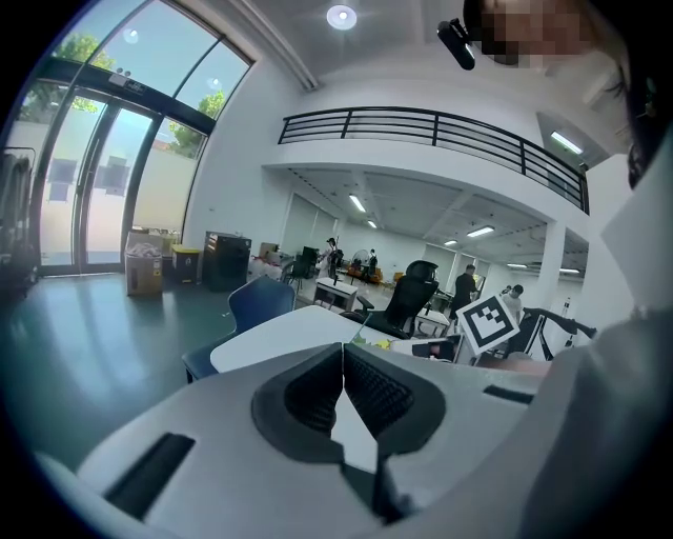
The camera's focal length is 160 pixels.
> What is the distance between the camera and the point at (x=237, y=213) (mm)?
2678 mm.
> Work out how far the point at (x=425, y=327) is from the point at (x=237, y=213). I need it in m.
4.012 m.
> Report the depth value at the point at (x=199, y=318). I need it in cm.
137.0 cm.
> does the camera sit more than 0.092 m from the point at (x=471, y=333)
Yes.
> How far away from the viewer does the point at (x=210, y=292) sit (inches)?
77.1 in.
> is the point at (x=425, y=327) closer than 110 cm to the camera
No.
